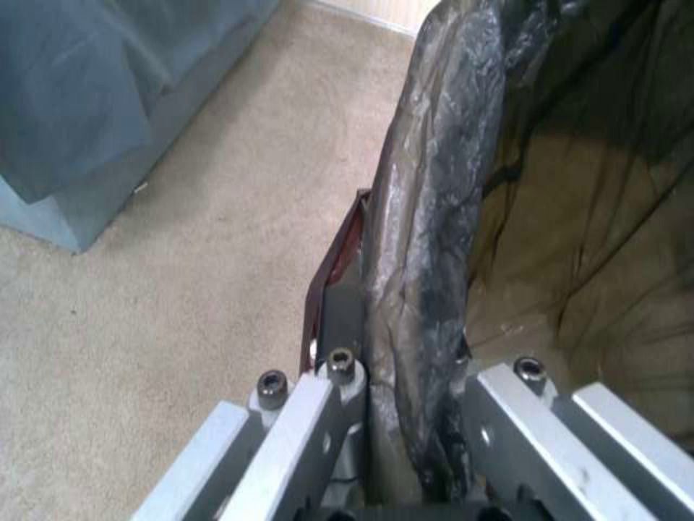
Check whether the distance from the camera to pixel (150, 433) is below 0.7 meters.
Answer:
Yep
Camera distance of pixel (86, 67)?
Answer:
0.316 meters
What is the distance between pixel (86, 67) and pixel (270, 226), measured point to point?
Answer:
0.278 meters
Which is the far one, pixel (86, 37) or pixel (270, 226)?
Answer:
Pixel (270, 226)
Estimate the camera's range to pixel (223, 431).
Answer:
0.086 meters
